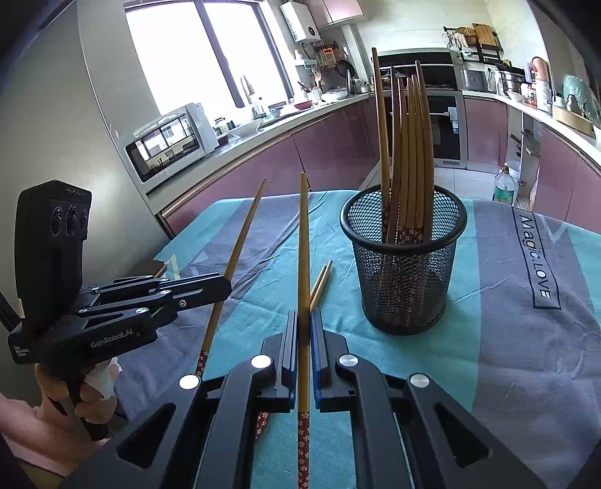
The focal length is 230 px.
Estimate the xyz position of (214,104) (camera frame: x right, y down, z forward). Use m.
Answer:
(-0.620, -1.109, 1.277)

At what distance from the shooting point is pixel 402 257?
122 millimetres

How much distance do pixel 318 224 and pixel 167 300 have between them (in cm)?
24.8

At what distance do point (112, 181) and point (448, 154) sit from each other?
2.412m

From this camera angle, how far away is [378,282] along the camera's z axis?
152mm

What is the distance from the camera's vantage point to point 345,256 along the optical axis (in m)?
0.267

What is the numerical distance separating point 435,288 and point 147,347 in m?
0.331

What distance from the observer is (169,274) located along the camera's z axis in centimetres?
36.6

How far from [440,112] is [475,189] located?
75.3 centimetres

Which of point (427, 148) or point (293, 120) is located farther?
point (293, 120)

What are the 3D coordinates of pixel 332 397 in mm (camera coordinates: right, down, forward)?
(10, 45, 66)

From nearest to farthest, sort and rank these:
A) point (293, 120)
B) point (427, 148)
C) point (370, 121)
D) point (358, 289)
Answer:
point (427, 148), point (358, 289), point (293, 120), point (370, 121)

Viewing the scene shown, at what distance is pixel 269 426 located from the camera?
0.146 m

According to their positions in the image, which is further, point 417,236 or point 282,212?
point 282,212

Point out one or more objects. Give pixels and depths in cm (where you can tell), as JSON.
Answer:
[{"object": "black mesh cup", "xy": [404, 263]}, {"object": "microwave", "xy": [169, 145], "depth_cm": 69.5}]

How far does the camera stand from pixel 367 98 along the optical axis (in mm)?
1726

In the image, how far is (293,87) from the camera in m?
1.799

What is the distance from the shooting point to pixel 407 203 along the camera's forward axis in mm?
161
